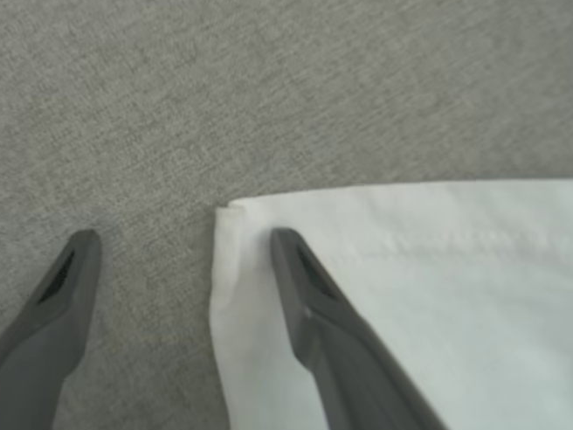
What depth would a depth sensor at the camera report for the surface at (31,331)? 7.0 cm
What distance is the surface at (9,196) from the camera at? 9.1 cm
Which is closest to the camera between the surface at (320,5) and the surface at (76,398)? The surface at (76,398)
Please tell me the depth of the surface at (217,99) as seen from the camera. 10.9 cm
Tell me how far it is between the surface at (217,99) and the surface at (418,4). 6.6 cm
Is the surface at (418,4) nearer than 8.4 cm to the camera or not? (yes/no) No
the camera and the surface at (28,93) less than 5 cm apart? (yes/no) No
